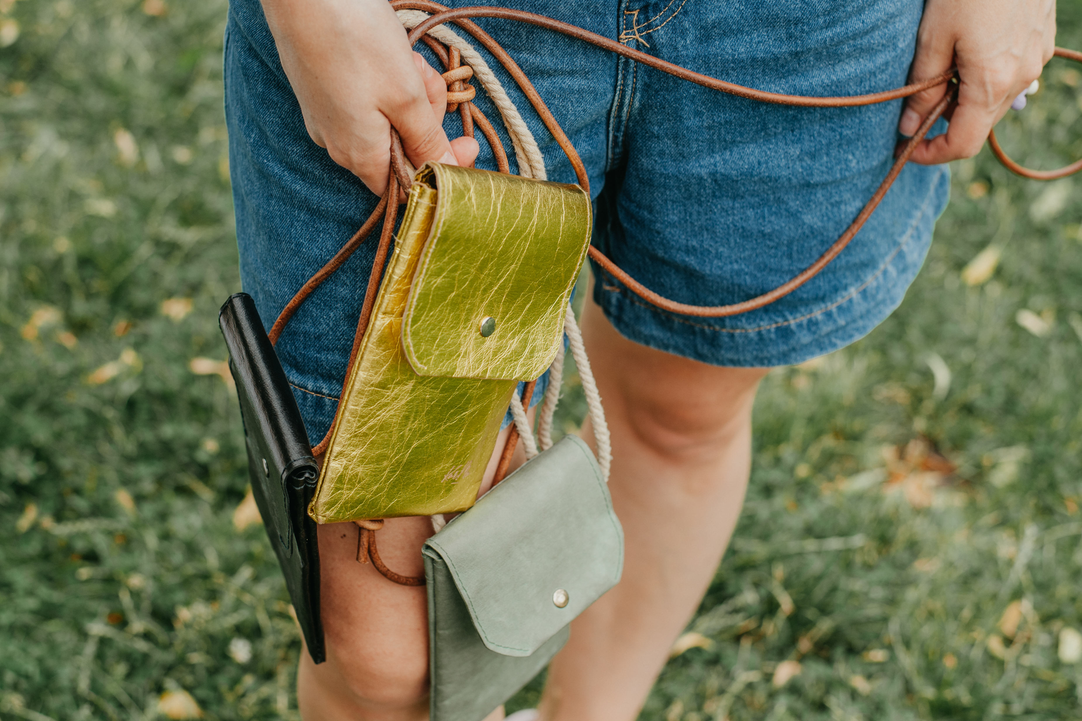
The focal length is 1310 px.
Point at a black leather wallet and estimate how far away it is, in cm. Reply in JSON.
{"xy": [278, 459], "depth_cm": 61.1}
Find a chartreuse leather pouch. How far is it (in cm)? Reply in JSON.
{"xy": [450, 339], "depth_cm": 60.0}
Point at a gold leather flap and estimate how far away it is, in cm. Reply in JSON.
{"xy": [493, 273], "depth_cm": 60.3}
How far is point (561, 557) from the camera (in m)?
0.725
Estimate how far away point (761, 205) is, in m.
0.714
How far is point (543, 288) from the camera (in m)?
0.628
